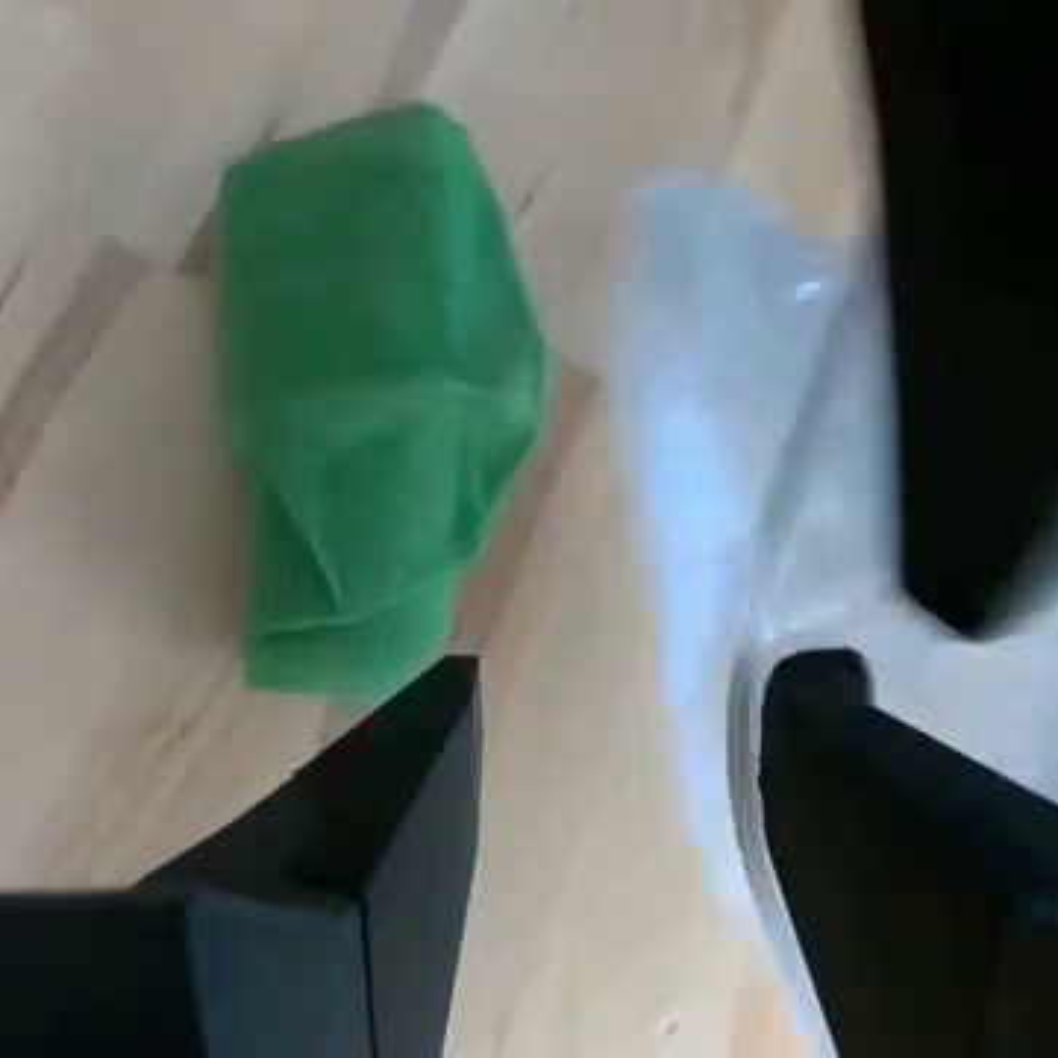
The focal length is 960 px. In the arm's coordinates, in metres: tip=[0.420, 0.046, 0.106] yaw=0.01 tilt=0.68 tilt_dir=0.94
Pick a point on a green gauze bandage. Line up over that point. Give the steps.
Green gauze bandage: pixel (386, 351)
Going straight down, the gripper lands at: (352, 695)
Error right in the image ≈ -0.007 m, ignoring height (the point only appears right of the landing spot because of the viewpoint)
Error up in the image ≈ 0.065 m
Image right, in the arm's axes = (cos(yaw), sin(yaw)) = (cos(0.01), sin(0.01)) = (1.000, 0.010)
Image up, in the arm's axes = (-sin(yaw), cos(yaw)) = (-0.010, 1.000)
Move = error right × image right + error up × image up = -0.007 × (1.000, 0.010) + 0.065 × (-0.010, 1.000) = (-0.008, 0.065) m
New position = tip + move = (0.420, 0.046) + (-0.008, 0.065) = (0.412, 0.111) m
Distance to move = √((-0.008)² + 0.065²) = 0.065 m
Already lined up (within 0.02 m)? 0.065 ≥ 0.02, so no
